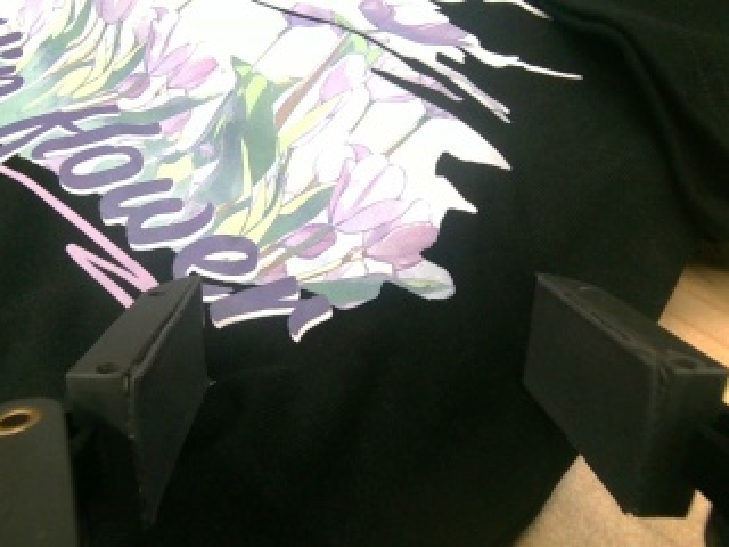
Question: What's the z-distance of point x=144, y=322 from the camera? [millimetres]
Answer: 76 millimetres

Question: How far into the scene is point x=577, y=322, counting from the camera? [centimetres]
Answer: 8.4 centimetres

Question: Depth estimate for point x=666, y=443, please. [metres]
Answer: 0.070 metres

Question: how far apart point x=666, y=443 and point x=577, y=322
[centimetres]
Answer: 2.1 centimetres

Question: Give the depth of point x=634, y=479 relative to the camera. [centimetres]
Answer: 7.2 centimetres

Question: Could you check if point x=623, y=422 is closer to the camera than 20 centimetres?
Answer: Yes

